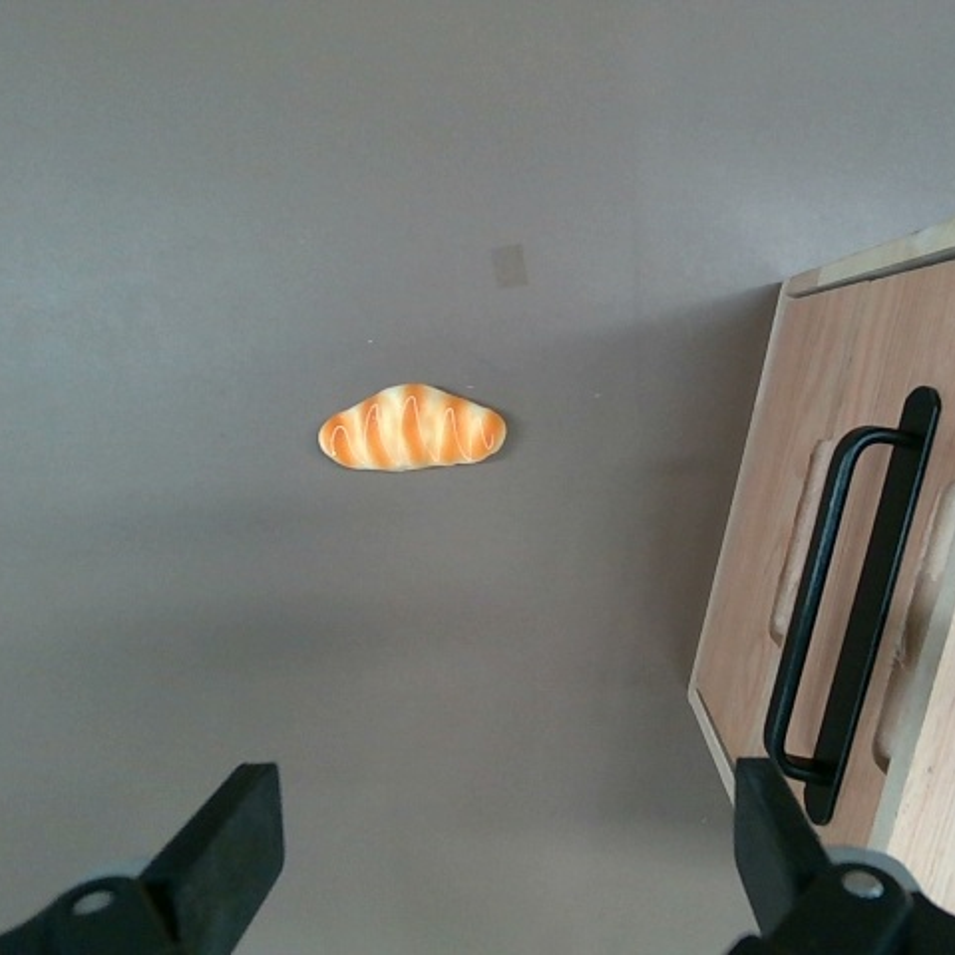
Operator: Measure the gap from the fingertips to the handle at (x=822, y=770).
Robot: 24.6 centimetres
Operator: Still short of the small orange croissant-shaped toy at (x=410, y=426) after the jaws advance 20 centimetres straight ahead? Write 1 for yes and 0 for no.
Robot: 1
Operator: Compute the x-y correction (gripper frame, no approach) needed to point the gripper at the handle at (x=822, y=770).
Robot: right by 13.4 centimetres, then down by 10.9 centimetres
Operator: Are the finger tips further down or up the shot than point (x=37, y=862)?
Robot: up
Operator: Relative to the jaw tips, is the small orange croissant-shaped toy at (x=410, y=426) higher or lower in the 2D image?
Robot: higher
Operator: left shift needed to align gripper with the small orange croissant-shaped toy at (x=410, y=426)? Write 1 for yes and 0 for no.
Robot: 1
